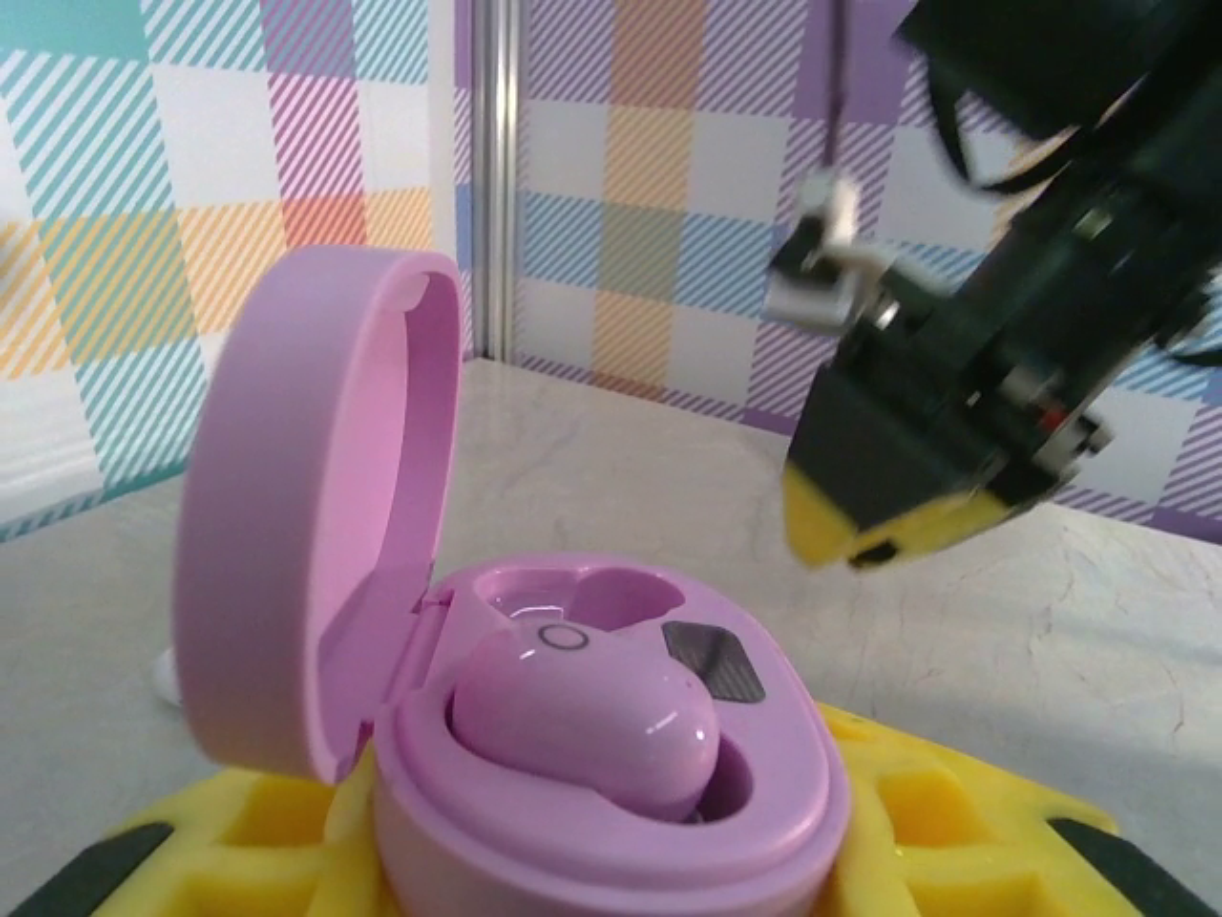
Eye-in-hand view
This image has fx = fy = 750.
Would the lid at pixel [325, 440] have to shift left in the image to move horizontally toward the purple earbud at pixel [566, 702]? no
In which direction, leftward or rightward from the camera, would a sideways sweep of the purple earbud at pixel [566, 702] bring it into contact with the lid at pixel [325, 440]? leftward
If objects in the photo were listed from top to bottom, which of the purple earbud at pixel [566, 702] or the lid at pixel [325, 440] would come earlier? the lid
